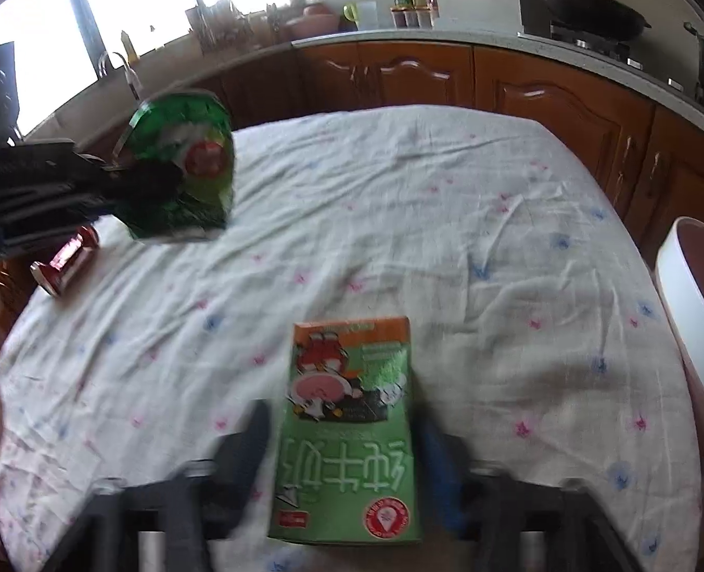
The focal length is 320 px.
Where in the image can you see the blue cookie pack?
Not visible.
Tell me the distance from the viewpoint to the spot at pixel x=157, y=337.
180 millimeters.
Point to a red can, then give the depth in mm.
x=68, y=262, 249 millimeters
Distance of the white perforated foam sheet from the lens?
No white perforated foam sheet in this image.
